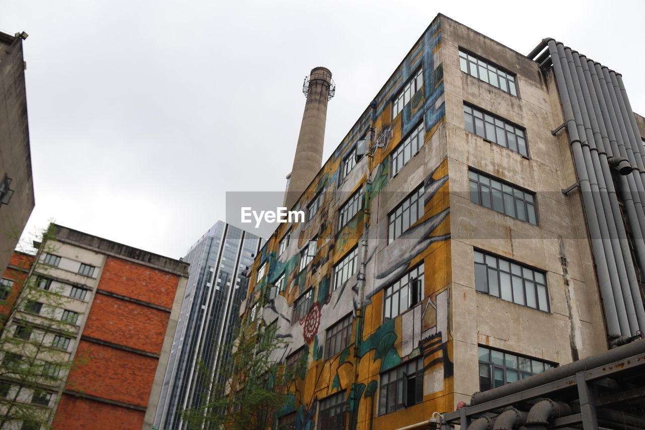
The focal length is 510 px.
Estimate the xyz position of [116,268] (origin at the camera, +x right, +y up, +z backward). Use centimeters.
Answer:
(-1569, -410, -3888)

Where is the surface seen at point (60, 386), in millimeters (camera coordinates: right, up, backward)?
(-16934, -11083, -33062)

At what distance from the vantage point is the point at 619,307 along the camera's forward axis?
63.3 feet

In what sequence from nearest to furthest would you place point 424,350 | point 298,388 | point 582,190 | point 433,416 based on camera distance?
point 433,416 < point 424,350 < point 582,190 < point 298,388

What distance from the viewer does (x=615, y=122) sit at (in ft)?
84.8

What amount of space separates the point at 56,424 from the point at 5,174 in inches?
763

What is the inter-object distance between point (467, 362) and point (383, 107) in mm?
16786

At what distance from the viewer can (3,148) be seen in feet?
64.1

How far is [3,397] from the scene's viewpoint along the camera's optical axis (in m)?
20.7

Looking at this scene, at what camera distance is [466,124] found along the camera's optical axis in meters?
22.3

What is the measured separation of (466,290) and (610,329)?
19.3 feet

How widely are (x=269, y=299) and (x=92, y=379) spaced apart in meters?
13.0

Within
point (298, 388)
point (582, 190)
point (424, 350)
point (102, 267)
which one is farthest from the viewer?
point (102, 267)

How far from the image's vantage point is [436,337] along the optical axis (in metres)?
17.5

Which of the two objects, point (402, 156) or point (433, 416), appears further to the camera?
point (402, 156)

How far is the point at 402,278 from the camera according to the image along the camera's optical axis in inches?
827

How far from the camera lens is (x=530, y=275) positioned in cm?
1975

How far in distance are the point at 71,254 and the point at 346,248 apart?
2266 centimetres

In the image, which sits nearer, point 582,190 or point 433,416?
point 433,416

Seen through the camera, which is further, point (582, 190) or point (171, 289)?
point (171, 289)

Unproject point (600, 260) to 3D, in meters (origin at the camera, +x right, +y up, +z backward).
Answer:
(11.09, -1.81, -20.39)

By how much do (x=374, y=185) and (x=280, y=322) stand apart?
505 inches

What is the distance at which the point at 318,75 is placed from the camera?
6538 cm
